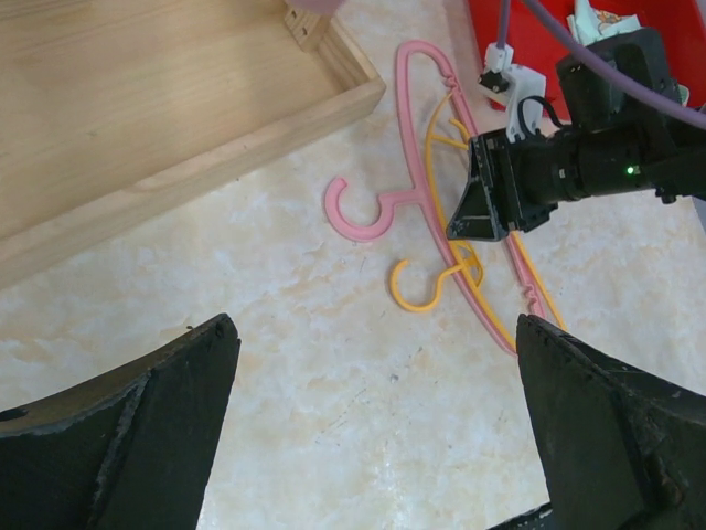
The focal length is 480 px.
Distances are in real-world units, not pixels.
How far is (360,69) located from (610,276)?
0.423 metres

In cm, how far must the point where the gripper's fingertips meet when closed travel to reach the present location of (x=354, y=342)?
32.8

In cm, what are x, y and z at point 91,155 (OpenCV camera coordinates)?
(-23.2, -9.7, 43.1)

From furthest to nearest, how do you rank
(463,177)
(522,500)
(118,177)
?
1. (463,177)
2. (522,500)
3. (118,177)

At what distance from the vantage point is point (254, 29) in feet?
1.737

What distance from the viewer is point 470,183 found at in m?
0.458

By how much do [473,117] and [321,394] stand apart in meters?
0.401

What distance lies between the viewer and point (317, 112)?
1.547 ft

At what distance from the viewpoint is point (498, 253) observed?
0.566m

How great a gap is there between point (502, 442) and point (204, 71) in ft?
1.626

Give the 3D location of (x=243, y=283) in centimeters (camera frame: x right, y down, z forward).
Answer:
(-10.2, 1.7, 45.1)

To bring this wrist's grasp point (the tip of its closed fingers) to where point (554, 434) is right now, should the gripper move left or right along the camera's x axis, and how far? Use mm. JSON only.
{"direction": "right", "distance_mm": 42}

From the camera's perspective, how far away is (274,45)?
532mm

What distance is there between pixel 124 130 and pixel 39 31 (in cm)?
11.8

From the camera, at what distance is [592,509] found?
3.68 inches

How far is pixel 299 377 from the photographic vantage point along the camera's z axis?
44.4 cm

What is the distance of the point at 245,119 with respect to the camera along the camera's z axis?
1.619 ft

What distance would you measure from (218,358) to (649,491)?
105 millimetres

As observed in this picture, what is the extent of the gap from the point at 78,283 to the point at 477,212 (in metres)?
0.362

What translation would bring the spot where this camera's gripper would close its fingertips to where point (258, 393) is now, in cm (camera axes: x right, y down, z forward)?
(-9.1, 9.5, 27.9)

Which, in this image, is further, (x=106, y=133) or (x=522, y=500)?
(x=522, y=500)

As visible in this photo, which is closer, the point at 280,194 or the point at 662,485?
the point at 662,485

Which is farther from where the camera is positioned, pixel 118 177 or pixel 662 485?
pixel 118 177

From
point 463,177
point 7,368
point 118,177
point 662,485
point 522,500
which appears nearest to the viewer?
point 662,485

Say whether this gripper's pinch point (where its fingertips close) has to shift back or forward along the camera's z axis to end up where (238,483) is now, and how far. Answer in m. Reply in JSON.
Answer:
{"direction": "forward", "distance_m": 0.253}

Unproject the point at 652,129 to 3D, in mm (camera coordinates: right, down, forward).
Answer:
(217, -98, 333)

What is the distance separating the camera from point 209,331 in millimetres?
128
